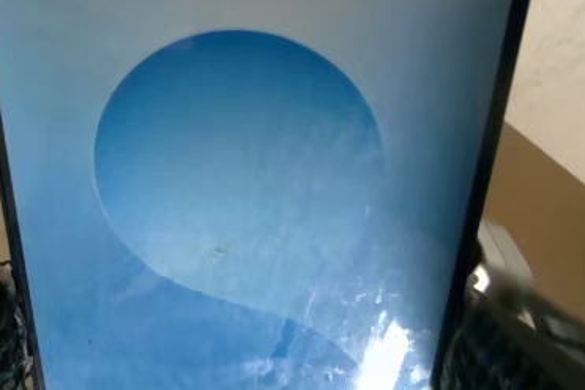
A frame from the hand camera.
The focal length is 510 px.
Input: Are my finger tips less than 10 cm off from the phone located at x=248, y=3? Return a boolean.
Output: True
